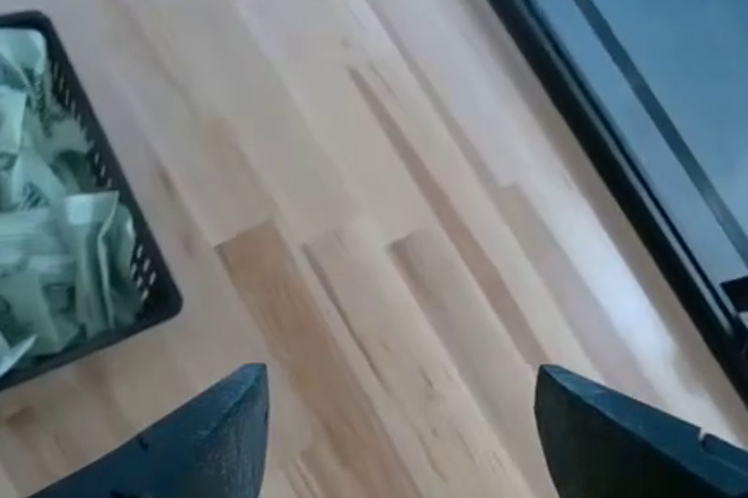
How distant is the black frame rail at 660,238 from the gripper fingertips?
14.4 inches
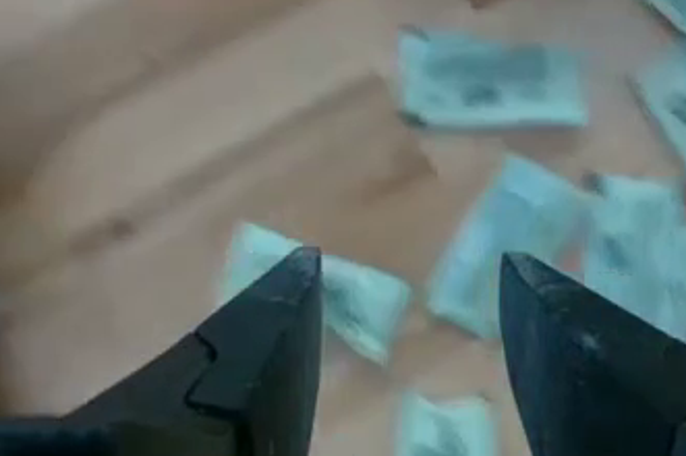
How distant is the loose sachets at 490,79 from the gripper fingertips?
5.7 inches
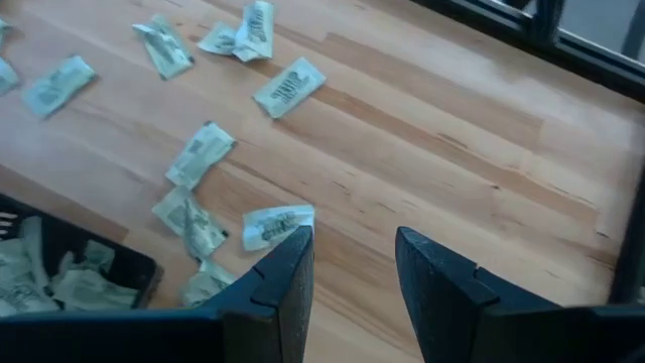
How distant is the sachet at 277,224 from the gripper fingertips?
7.1 inches
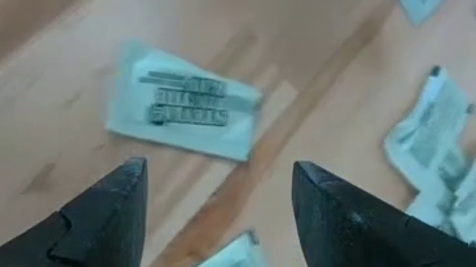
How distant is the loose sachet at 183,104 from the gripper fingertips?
2.4 inches
